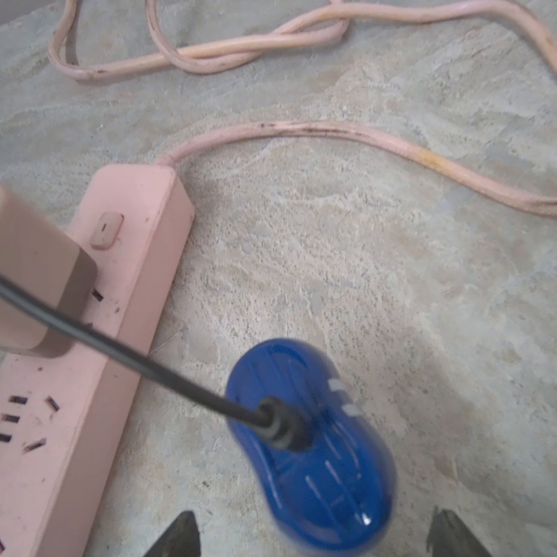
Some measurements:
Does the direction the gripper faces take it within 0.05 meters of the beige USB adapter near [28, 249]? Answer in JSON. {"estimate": false}
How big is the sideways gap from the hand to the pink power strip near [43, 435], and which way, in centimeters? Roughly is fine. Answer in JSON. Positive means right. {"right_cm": -10}
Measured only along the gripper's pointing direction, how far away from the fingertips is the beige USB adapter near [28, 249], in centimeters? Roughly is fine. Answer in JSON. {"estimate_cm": 6}
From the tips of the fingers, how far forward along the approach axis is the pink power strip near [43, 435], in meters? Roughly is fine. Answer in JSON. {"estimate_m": 0.04}
